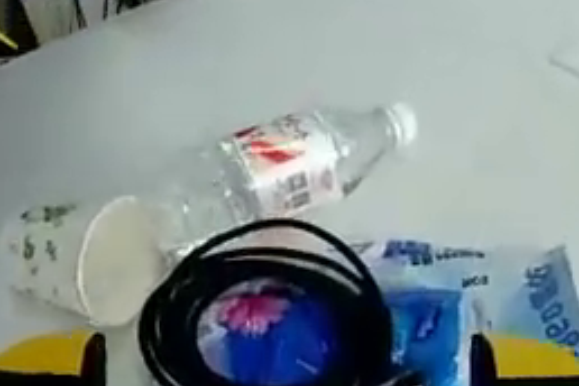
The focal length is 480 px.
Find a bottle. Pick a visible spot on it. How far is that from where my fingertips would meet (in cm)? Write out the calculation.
Where the fingertips would meet: at (315, 318), depth ≈ 12.8 cm
Bottle: at (288, 164), depth ≈ 26.1 cm
Ahead = object depth − fingertip depth = 26.1 − 12.8 = 13.3 cm
Right of the fingertips ≈ -0.4 cm
Down from the fingertips ≈ -3.4 cm
Total distance = √(ahead² + right² + down²) = √(13.3² + (-0.4)² + (-3.4)²) = 13.7 cm
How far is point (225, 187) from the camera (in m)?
0.258
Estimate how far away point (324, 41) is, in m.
0.470
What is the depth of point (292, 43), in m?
0.474
